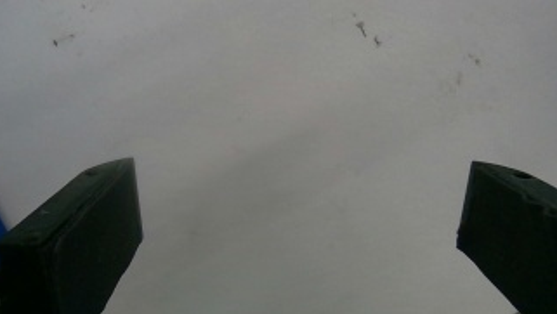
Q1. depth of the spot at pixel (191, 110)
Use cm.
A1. Around 17.4 centimetres.

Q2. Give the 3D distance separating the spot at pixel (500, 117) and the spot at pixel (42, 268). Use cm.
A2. Around 20.7 centimetres.

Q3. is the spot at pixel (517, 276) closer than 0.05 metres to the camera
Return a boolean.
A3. False

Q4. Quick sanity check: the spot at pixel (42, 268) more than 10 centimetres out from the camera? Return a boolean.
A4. False

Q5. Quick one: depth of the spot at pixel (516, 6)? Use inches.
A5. Around 7.8 inches.

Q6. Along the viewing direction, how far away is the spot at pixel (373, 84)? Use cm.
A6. Around 18.6 centimetres.

